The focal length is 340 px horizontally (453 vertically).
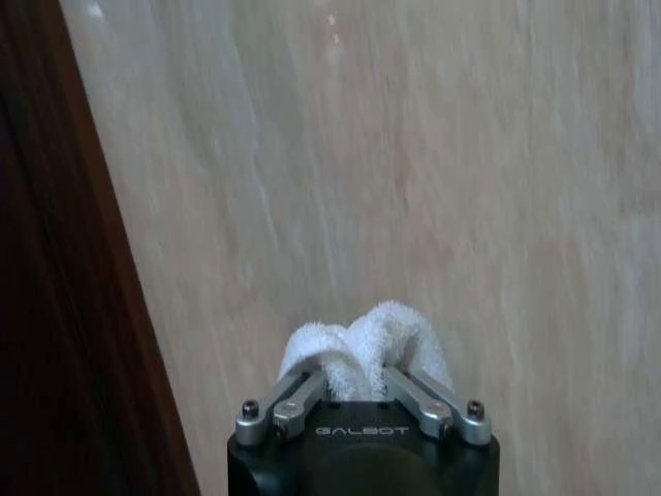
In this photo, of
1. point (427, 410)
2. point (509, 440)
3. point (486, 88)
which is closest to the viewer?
point (427, 410)

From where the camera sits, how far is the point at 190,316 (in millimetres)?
272

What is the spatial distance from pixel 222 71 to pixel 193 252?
0.104m

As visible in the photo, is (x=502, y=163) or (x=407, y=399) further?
(x=502, y=163)

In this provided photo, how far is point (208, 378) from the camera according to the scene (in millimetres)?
280

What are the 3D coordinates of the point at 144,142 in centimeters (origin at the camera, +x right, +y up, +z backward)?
(-14.3, 6.3, -25.4)

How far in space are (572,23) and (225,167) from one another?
24.1cm

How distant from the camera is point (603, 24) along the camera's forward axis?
0.208 metres

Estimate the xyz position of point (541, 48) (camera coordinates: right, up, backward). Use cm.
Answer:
(13.3, 9.8, -21.4)

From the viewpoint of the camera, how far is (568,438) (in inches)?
9.85

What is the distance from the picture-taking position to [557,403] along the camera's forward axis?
0.247 metres

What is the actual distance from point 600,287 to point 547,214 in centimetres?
5.4

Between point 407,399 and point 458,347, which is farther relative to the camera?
point 458,347

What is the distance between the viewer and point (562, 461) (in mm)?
254

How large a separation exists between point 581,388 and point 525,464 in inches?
2.39

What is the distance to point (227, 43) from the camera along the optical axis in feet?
0.782

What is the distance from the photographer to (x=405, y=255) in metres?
0.246

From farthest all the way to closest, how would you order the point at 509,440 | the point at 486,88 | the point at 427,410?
1. the point at 509,440
2. the point at 486,88
3. the point at 427,410

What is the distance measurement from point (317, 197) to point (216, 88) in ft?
0.309

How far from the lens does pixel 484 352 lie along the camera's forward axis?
25.0 cm

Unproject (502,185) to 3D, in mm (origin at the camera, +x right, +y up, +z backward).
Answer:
(116, 35, -231)

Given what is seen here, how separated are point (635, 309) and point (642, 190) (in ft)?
0.200
